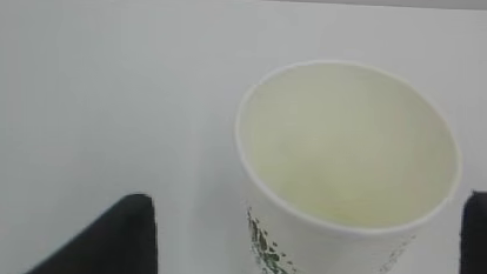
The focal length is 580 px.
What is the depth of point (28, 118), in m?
0.36
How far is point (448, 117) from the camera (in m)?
0.39
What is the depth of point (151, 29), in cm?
43.1
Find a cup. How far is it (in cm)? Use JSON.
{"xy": [349, 156], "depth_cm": 27.5}
